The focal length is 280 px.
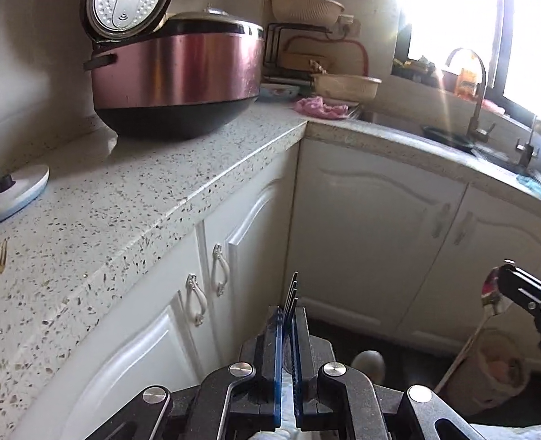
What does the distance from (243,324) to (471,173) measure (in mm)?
683

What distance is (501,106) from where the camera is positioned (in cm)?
87.2

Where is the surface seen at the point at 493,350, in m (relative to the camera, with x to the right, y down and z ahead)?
(0.816, 0.451, 0.681)

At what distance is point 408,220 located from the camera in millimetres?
691

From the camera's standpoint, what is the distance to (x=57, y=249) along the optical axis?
0.200 meters

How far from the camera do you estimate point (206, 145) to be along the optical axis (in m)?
0.436

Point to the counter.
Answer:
(107, 221)

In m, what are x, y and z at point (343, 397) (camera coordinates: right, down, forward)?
(0.020, 0.050, 0.065)

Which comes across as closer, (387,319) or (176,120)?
(176,120)

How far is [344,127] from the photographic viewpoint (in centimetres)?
62.5

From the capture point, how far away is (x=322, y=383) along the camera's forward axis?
0.073 metres

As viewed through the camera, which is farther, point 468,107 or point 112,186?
point 468,107

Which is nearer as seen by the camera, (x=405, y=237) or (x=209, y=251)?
(x=209, y=251)

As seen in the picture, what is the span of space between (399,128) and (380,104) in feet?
0.548

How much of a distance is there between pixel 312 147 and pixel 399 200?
26.5 centimetres

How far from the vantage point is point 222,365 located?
574 millimetres

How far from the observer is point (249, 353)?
0.089 metres

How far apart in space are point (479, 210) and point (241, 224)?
60.8cm
